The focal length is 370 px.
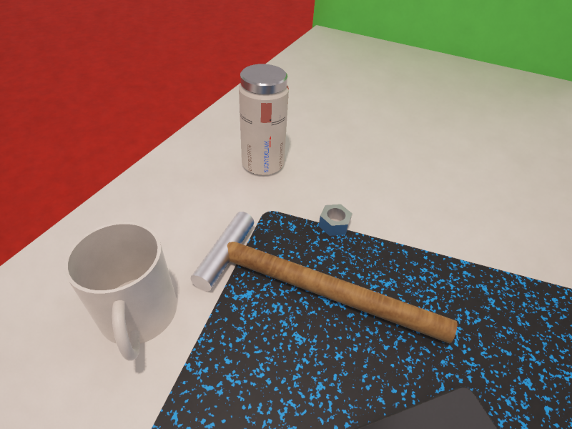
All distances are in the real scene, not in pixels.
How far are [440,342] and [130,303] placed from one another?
31.4cm

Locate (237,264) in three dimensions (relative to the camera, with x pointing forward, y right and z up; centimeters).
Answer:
(43.9, -5.9, -5.9)

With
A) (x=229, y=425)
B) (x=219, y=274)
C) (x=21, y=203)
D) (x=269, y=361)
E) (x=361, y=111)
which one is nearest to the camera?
(x=229, y=425)

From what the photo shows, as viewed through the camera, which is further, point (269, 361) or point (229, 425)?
point (269, 361)

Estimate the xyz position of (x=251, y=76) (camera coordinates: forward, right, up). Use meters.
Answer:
(0.479, -0.045, 0.180)

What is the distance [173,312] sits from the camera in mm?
393

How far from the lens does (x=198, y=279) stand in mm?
409

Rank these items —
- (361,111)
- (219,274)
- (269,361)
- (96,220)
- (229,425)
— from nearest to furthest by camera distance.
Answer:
(229,425), (269,361), (219,274), (96,220), (361,111)

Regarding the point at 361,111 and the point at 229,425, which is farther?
the point at 361,111

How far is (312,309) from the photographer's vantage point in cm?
41.1

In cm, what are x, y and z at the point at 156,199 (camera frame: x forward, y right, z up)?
(52.2, -18.3, 2.1)

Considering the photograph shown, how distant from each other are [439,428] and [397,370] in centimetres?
5.9

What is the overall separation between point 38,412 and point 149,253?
165 mm

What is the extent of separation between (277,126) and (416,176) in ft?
0.795

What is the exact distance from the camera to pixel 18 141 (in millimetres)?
1897

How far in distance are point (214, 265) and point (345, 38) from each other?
2.717 feet

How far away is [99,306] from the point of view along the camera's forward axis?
319 mm

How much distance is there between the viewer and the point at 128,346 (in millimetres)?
308

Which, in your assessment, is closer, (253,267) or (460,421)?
(460,421)

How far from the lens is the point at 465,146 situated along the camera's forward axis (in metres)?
0.660

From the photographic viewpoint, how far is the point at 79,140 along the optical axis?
1.930 meters

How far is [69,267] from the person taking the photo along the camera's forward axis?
12.82 inches

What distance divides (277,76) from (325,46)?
0.552 meters
